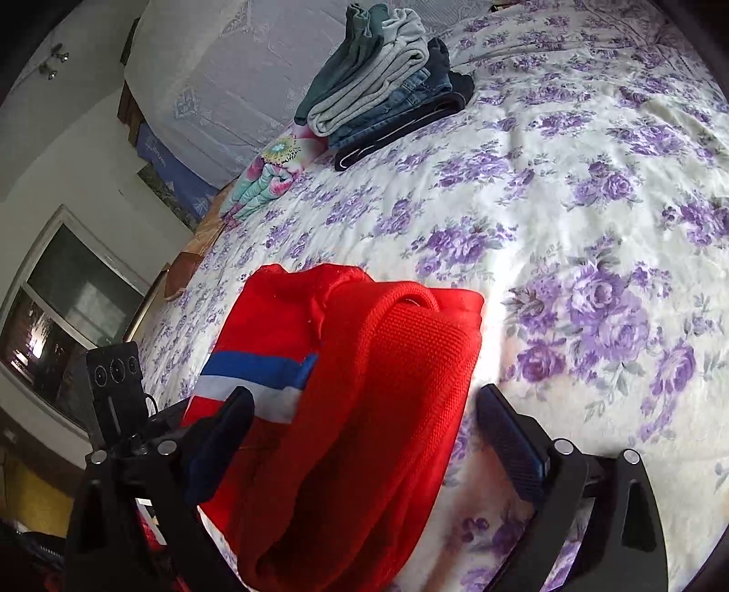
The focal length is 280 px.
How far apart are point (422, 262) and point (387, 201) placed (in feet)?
0.362

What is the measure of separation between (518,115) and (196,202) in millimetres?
1770

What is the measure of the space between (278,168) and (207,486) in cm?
60.9

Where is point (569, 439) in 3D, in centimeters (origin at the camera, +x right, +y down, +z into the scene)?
(7.0, 4.4, 7.0)

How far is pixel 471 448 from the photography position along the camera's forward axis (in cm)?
9.2

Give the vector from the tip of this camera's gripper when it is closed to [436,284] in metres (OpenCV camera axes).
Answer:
(0.037, -0.050, 0.019)

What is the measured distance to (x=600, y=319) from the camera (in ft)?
0.273

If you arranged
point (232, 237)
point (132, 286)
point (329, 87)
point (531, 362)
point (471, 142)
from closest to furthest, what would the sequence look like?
point (531, 362)
point (471, 142)
point (329, 87)
point (232, 237)
point (132, 286)

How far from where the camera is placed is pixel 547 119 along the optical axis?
0.558ft

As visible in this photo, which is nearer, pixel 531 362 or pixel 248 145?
pixel 531 362

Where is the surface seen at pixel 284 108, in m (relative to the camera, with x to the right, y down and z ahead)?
(-0.291, -0.718, 0.774)

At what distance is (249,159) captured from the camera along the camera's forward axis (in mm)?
1011

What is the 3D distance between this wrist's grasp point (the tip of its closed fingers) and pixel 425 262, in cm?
8.0

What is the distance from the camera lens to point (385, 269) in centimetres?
18.3

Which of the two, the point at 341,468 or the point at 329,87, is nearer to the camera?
the point at 341,468

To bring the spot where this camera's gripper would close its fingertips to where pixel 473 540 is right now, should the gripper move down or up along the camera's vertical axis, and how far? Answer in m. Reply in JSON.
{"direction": "down", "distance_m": 0.044}

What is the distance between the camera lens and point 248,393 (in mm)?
105

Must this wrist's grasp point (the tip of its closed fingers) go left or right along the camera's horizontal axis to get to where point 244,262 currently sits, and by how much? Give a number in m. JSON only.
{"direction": "left", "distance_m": 0.201}

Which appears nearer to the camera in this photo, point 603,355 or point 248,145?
point 603,355

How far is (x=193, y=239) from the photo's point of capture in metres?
0.823

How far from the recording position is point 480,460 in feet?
0.286

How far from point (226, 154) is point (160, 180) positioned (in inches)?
35.06

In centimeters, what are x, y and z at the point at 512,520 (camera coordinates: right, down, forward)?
(4.9, 7.1, 6.6)

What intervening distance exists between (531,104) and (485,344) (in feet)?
0.929

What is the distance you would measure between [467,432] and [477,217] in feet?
0.410

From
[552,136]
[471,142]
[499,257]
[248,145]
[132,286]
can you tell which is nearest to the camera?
[499,257]

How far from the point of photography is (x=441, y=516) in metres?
0.081
